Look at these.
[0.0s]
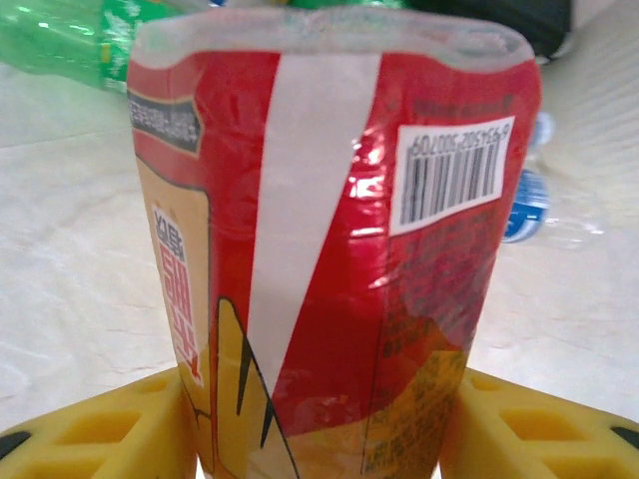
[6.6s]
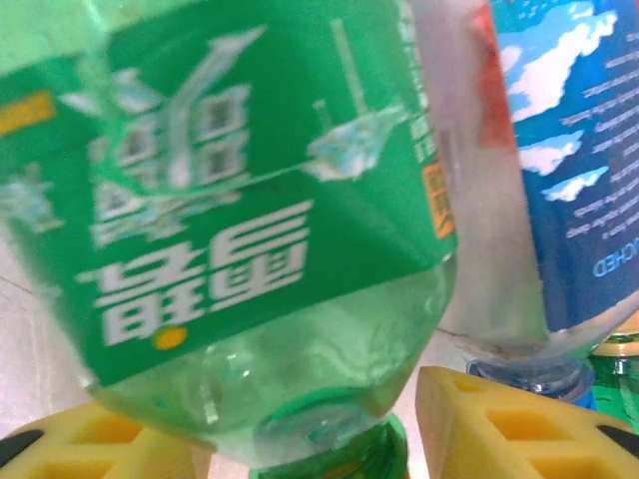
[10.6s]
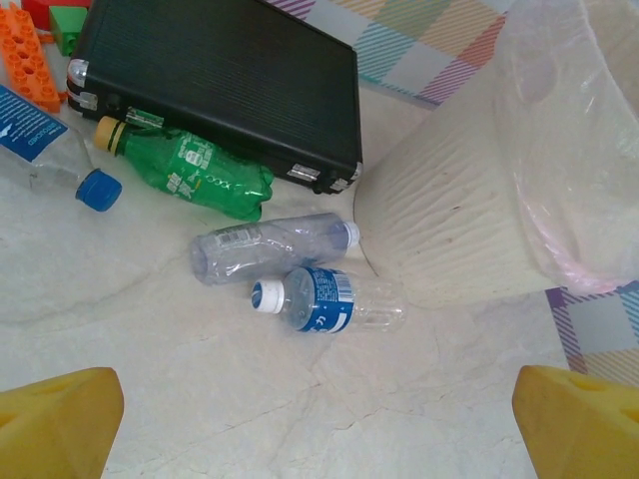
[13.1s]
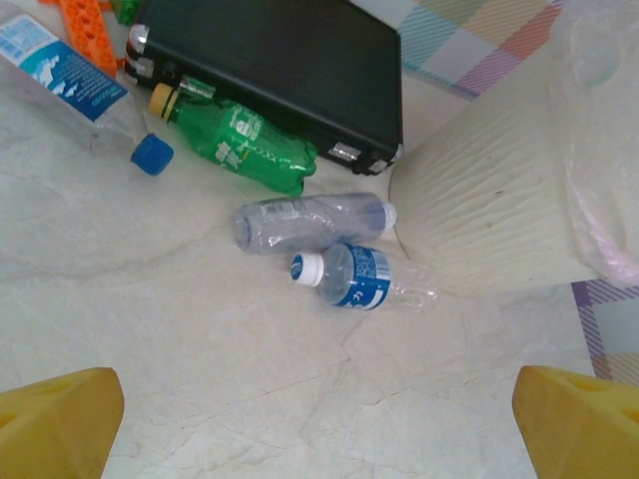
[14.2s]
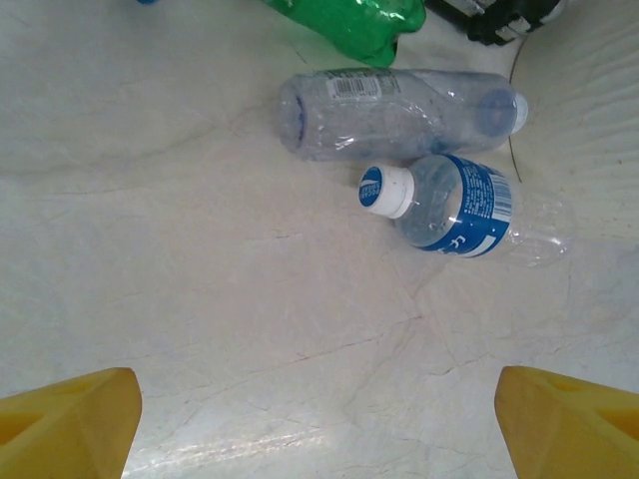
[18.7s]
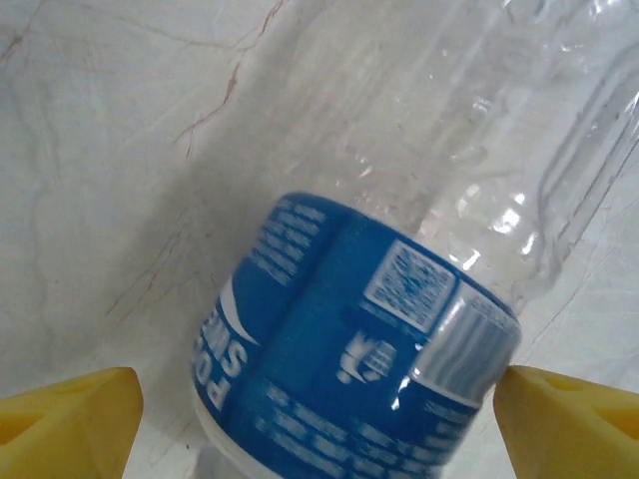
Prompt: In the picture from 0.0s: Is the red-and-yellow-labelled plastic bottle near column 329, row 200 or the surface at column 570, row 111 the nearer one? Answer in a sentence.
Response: Between the red-and-yellow-labelled plastic bottle near column 329, row 200 and the surface at column 570, row 111, the one closer to the camera is the red-and-yellow-labelled plastic bottle near column 329, row 200.

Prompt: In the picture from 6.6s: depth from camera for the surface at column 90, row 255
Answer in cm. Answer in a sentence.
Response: The distance between the lens and the surface at column 90, row 255 is 4.4 cm.

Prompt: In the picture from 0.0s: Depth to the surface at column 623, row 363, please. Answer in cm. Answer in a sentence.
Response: The surface at column 623, row 363 lies at roughly 40.6 cm from the camera.

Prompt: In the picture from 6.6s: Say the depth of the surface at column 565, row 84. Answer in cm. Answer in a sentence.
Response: In camera coordinates, the surface at column 565, row 84 has a depth of 6.2 cm.

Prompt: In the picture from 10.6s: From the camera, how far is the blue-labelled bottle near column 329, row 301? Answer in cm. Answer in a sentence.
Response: The blue-labelled bottle near column 329, row 301 lies at roughly 36.2 cm from the camera.

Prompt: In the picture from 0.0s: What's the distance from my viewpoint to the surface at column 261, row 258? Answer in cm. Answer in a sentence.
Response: The range from the camera to the surface at column 261, row 258 is 5.5 cm.

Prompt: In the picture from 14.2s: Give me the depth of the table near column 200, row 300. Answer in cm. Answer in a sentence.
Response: Judging by eye, the table near column 200, row 300 is 22.3 cm from the camera.

